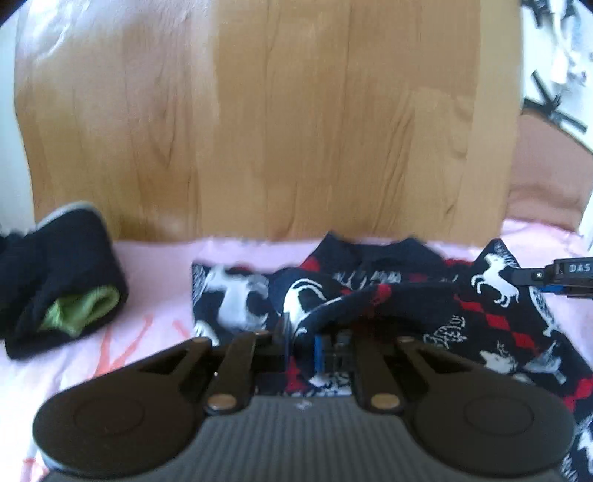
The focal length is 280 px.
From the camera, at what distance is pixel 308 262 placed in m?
0.292

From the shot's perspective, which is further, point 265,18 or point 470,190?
point 470,190

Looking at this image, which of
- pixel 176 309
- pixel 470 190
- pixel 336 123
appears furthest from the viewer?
pixel 470 190

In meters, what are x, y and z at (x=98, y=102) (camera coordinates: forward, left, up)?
(0.236, 0.261, 0.190)

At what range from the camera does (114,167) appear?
0.967 ft

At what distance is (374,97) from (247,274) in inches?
9.34

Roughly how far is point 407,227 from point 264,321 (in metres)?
0.247

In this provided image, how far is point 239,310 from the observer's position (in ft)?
0.736

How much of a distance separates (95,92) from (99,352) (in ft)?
0.999

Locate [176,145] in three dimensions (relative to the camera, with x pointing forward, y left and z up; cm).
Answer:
(29.0, 15.6, 13.1)

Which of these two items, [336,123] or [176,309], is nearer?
[176,309]

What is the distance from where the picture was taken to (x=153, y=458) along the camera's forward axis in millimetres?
36

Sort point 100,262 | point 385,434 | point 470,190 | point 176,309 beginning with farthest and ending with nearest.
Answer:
point 470,190, point 176,309, point 100,262, point 385,434

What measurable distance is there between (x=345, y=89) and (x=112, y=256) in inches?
11.79

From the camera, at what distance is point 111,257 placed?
22.1 cm

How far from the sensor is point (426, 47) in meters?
0.228

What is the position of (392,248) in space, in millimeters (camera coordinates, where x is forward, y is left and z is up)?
(327, -107, 6)

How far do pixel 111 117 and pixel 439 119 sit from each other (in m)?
0.410

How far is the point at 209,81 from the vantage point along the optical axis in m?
0.248

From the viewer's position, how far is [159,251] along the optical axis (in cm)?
32.1

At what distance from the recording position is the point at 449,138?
29.5cm

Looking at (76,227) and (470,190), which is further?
(470,190)

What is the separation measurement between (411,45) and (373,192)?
0.637ft
